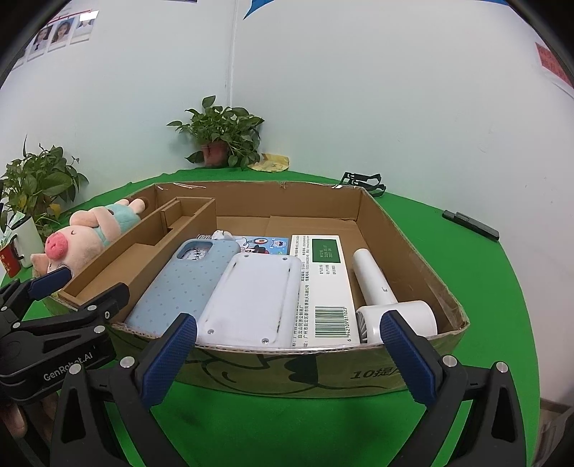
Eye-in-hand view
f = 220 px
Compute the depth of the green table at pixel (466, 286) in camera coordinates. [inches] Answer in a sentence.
The depth of the green table at pixel (466, 286) is 10.9 in.
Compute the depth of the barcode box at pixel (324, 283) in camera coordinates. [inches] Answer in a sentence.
The distance between the lens and the barcode box at pixel (324, 283) is 8.1 in.
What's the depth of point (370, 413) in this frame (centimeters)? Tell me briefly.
From the lens, point (370, 413) is about 13.0 cm away.
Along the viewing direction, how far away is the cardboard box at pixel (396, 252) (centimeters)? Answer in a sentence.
Relative to the camera, the cardboard box at pixel (396, 252) sits at a depth of 25.2 cm.
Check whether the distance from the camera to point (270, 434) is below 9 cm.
no
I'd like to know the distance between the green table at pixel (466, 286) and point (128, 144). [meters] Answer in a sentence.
The 3D distance between the green table at pixel (466, 286) and point (128, 144) comes to 1.347 m.
